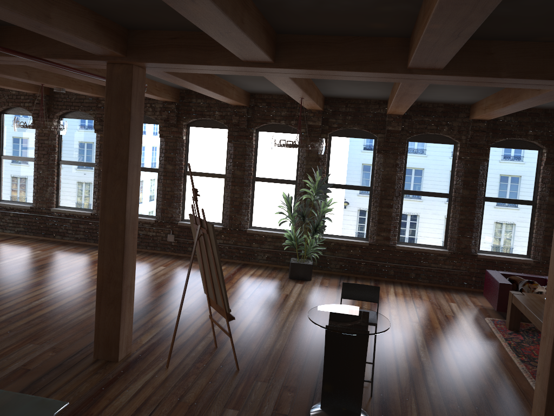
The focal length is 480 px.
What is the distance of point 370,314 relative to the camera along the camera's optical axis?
14.3 ft

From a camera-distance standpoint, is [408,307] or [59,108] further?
[59,108]

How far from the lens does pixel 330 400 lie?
4.27 m

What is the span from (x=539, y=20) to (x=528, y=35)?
0.43 m

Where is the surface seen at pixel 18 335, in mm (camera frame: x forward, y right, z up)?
(5516, -2980, -1715)

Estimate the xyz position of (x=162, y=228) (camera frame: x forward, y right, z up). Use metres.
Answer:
(9.95, -2.37, -0.89)

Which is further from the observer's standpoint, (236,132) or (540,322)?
(236,132)

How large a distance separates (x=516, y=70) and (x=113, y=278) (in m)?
4.28

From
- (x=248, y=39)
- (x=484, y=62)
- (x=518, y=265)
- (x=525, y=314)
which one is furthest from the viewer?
(x=518, y=265)

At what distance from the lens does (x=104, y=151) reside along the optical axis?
490cm

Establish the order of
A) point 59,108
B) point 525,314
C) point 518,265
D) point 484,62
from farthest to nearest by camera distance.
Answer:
point 59,108 > point 518,265 > point 525,314 > point 484,62

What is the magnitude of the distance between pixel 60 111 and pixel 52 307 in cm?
518

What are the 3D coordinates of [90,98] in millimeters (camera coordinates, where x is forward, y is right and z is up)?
(10062, -3924, 1824)

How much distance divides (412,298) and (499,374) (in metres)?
2.71

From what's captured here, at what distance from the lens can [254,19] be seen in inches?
139

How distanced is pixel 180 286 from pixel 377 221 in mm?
3860

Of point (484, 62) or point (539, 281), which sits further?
point (539, 281)

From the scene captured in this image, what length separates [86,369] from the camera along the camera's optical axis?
4835 mm

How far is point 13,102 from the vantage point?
1041 centimetres

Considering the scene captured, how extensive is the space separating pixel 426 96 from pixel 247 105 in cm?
333

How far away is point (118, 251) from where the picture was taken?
194 inches

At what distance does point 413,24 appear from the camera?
147 inches

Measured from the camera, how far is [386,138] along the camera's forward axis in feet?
29.3
